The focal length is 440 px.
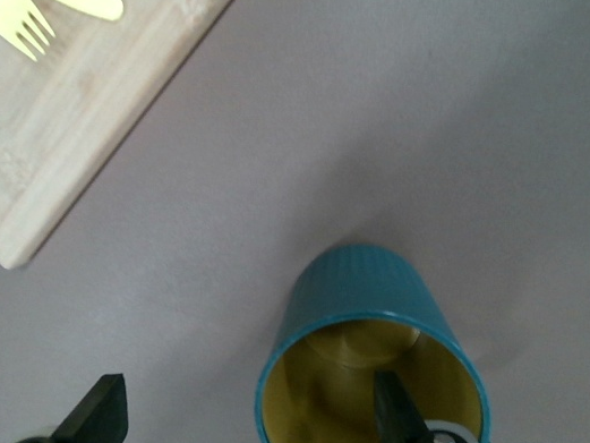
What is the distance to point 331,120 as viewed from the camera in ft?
0.743

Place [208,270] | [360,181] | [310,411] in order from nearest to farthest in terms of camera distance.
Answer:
[310,411], [360,181], [208,270]

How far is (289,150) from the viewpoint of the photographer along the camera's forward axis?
0.232 m

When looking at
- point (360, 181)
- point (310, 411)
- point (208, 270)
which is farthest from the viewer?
point (208, 270)

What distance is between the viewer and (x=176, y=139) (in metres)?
0.239

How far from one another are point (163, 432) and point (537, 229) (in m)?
0.255

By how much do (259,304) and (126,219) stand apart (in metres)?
0.093

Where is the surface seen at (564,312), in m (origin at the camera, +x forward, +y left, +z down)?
(0.233, -0.141, 0.048)

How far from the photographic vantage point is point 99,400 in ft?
0.419

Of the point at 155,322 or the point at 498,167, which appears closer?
the point at 498,167

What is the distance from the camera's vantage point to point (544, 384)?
243 millimetres

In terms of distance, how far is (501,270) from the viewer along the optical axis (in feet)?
0.763

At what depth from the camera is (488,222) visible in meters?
0.228

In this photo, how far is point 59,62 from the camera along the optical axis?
222 mm

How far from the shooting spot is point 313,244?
24.2 cm

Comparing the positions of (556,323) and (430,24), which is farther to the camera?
(556,323)

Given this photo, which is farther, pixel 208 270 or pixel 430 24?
pixel 208 270

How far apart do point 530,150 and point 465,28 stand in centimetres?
6.7

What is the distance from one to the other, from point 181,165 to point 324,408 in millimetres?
147

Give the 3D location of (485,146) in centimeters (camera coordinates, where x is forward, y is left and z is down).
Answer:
(22.0, -9.4, -3.7)

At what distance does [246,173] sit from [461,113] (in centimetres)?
11.4

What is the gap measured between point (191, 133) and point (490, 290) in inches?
7.13

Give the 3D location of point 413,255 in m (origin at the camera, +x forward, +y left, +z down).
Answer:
(0.236, -0.063, 0.018)
